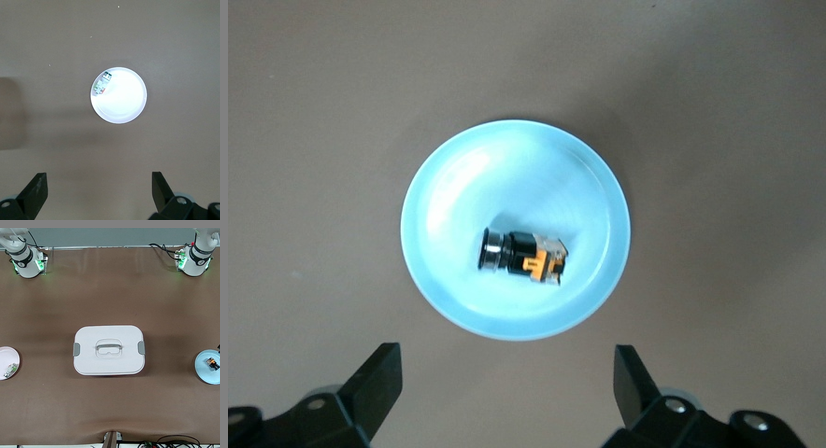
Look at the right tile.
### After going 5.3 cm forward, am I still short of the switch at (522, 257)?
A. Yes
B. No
A

